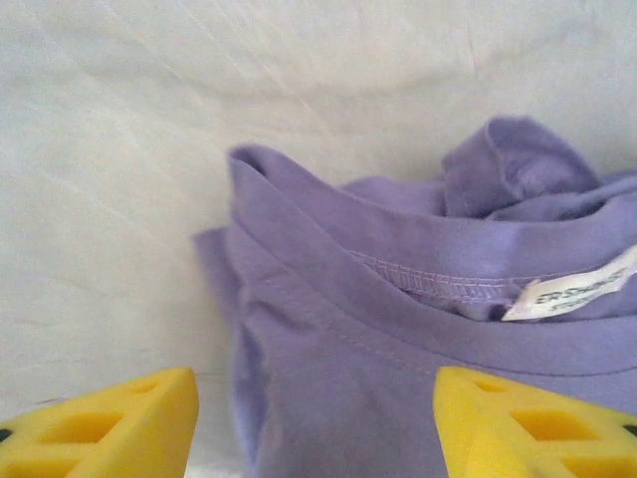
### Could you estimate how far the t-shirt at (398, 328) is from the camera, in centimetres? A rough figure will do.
14 cm

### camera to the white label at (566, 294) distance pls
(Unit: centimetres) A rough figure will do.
13 cm

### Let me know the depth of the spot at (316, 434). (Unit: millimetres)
131 mm

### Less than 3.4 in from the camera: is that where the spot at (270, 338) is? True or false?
false

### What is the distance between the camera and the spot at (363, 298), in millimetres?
135 mm

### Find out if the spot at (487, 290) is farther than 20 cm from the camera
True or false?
false

